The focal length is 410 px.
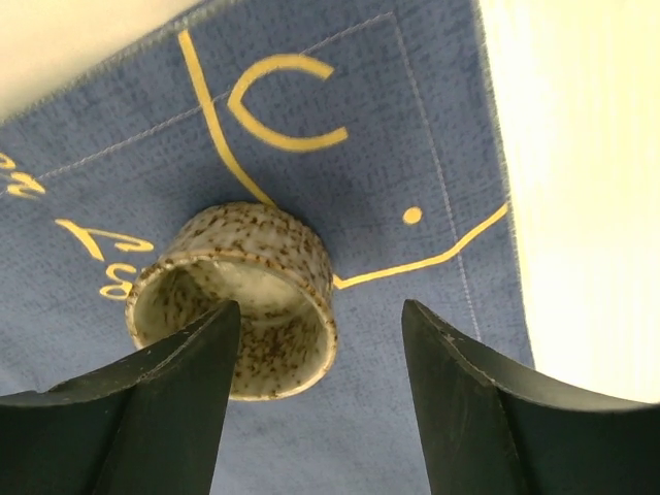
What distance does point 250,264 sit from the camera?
11.8 centimetres

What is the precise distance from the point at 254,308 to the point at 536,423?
0.127 meters

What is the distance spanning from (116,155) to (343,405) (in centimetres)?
16.4

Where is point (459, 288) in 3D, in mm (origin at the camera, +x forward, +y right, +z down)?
(168, 54, 16)

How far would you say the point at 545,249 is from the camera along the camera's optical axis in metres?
0.157

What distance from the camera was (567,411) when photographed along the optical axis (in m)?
0.049

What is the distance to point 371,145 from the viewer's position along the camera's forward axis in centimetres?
13.5

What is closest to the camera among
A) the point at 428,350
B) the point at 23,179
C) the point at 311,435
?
the point at 428,350

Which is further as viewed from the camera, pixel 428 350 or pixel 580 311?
pixel 580 311

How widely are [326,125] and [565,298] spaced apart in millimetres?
125

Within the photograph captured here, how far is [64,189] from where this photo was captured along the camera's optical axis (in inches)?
5.89

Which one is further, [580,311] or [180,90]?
[580,311]

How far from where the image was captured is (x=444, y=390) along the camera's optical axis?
96 mm

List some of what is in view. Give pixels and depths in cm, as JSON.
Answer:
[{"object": "speckled cup", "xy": [274, 342], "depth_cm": 16.4}]

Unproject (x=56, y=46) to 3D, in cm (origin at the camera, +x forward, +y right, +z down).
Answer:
(12.2, -8.3, -6.2)

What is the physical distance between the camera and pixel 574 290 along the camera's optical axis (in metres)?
0.168

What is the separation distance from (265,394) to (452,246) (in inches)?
3.59

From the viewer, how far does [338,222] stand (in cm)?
15.2
